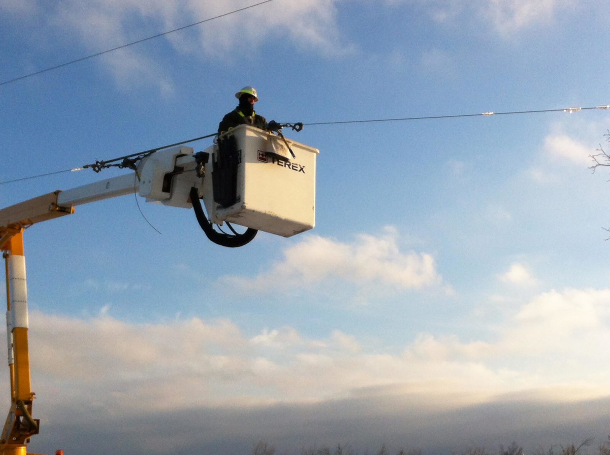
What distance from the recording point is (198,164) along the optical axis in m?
8.94

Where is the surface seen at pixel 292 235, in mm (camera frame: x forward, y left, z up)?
(8075, 129, -83)

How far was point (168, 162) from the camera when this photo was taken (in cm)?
944

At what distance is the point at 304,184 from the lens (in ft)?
26.0

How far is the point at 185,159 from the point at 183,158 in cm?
5

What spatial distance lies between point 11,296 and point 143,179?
17.9 feet

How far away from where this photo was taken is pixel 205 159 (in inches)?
346

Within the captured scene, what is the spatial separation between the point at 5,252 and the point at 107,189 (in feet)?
12.0

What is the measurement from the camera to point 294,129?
797 cm

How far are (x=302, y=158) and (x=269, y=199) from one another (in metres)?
0.67

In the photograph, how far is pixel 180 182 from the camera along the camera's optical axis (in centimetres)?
936

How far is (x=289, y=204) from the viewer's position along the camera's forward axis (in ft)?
25.4

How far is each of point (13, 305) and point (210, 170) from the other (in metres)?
6.77

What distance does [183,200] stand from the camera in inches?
367

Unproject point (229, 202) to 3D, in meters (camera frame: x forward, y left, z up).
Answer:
(7.59, 0.76, 0.26)

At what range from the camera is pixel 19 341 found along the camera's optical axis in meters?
13.2

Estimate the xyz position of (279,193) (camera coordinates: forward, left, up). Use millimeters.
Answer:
(7687, 263, 352)

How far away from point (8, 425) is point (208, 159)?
24.2 feet
